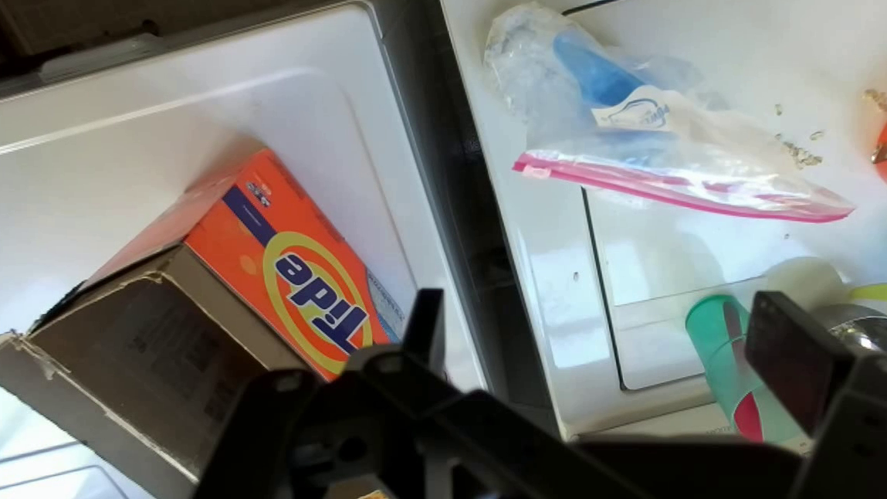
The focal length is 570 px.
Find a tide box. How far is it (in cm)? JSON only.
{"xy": [238, 293], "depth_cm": 36.9}
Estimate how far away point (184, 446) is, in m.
0.39
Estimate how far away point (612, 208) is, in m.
0.56
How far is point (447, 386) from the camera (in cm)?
10.7
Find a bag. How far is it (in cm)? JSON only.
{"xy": [636, 133], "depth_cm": 33.9}
